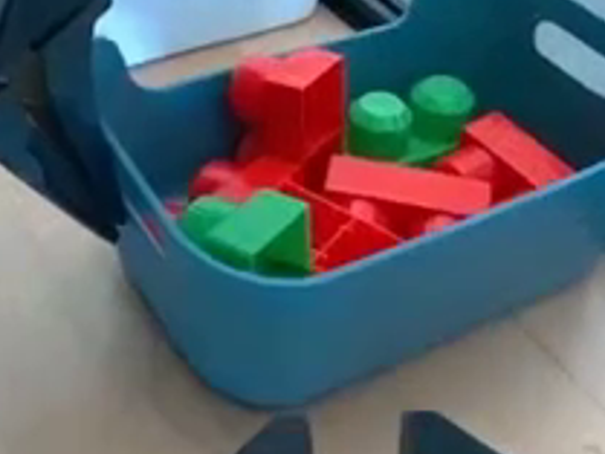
Input: From the camera, how far is pixel (580, 154)?
Output: 37.9 cm
Input: What distance is there between pixel (383, 348) and pixel (250, 91)?
Output: 11.6 cm
Input: What's the depth of pixel (250, 91) in this frame?
Output: 37.1 cm
Input: In this picture, how far from the camera is pixel (499, 146)?
Output: 38.7 cm
Input: Between pixel (230, 44) and pixel (383, 348), what's closest to the camera?
Output: Pixel (383, 348)
